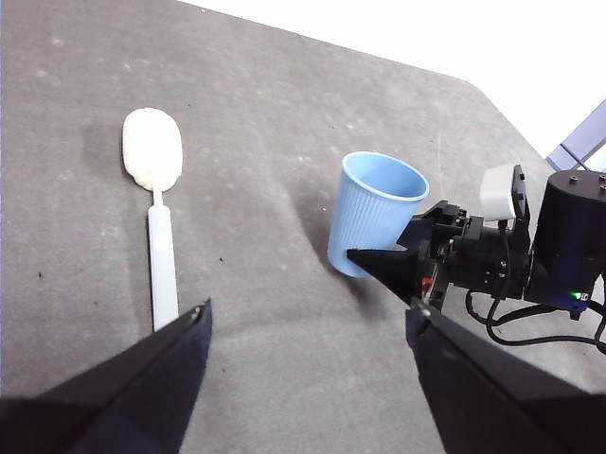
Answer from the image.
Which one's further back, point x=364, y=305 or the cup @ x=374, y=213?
point x=364, y=305
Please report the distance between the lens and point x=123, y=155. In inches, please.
16.4 inches
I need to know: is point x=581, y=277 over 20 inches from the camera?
no
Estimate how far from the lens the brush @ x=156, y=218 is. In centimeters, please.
38.1 centimeters
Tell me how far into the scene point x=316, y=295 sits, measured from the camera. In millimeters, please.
434 millimeters
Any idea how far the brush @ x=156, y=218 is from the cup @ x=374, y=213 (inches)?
7.6 inches
